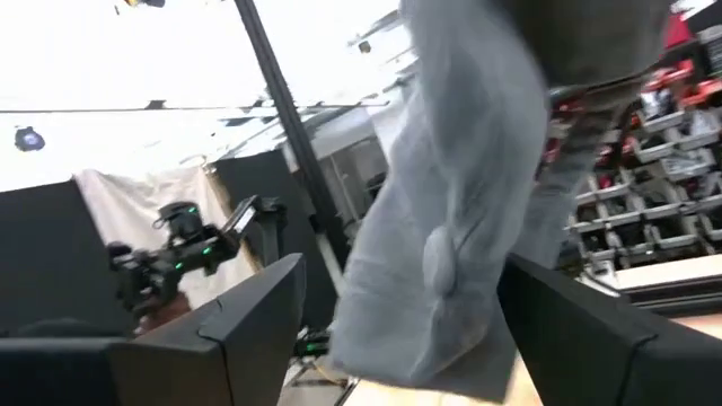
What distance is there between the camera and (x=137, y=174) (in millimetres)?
2142

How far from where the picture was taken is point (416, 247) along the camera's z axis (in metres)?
0.121

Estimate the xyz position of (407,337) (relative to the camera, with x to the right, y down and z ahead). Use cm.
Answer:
(1.5, 4.3, 11.9)

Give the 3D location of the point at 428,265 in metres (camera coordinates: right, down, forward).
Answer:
(0.020, 0.018, 0.113)

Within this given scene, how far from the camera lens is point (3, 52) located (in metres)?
2.107

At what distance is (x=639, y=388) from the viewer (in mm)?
57

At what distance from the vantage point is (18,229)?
1624 mm

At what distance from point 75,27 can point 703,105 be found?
3668 millimetres

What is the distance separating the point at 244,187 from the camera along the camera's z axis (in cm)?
287.5

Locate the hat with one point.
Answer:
(452, 214)

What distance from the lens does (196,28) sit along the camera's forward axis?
298.9cm

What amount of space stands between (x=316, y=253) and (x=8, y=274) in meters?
2.182

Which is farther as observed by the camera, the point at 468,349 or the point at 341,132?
the point at 341,132

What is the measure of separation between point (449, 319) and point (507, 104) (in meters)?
0.064

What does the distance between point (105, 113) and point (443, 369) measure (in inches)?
128.30

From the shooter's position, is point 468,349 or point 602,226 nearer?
point 468,349

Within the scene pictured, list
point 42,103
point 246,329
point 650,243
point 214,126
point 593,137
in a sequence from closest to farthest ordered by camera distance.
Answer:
1. point 246,329
2. point 593,137
3. point 650,243
4. point 42,103
5. point 214,126

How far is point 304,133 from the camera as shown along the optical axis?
73.3 cm
